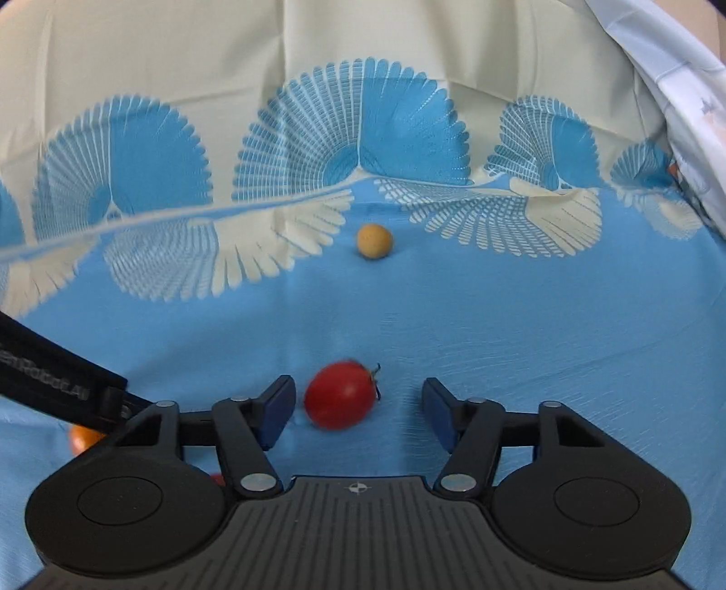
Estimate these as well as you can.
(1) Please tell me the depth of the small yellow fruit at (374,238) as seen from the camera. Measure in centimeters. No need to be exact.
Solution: 25cm.
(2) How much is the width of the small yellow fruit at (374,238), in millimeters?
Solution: 27mm.
